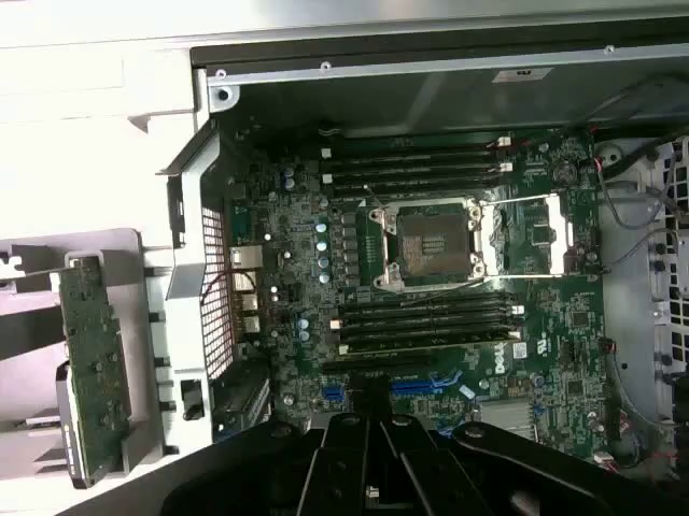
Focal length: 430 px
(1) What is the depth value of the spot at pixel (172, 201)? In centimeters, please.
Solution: Looks like 21.7 centimeters.
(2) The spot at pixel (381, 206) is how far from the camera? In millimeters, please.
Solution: It's roughly 353 millimeters from the lens.
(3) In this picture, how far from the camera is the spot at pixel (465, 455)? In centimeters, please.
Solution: The depth is 9.7 centimeters.
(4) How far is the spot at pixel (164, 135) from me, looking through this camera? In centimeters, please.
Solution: I'd say 20.4 centimeters.
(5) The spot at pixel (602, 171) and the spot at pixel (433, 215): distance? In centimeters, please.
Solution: Roughly 14.6 centimeters in a straight line.
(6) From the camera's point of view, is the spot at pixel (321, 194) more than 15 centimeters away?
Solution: Yes
